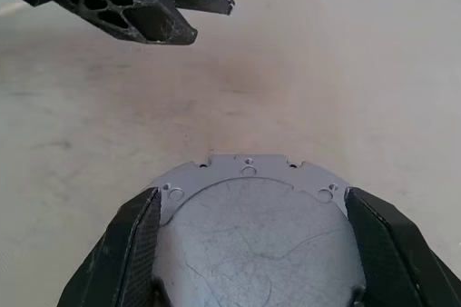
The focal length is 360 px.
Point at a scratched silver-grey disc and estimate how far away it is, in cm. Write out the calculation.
Location: (259, 275)
Edges: (155, 259), (358, 259)
Span in pixels = 358 - 155 = 203 px
Actual span ~ 5.2 cm
Depth = focal length * actual span / span in pixels = 360 * 5.2 / 203 = 9.2 cm
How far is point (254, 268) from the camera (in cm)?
8.9
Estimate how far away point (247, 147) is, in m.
0.149
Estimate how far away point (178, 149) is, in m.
0.150
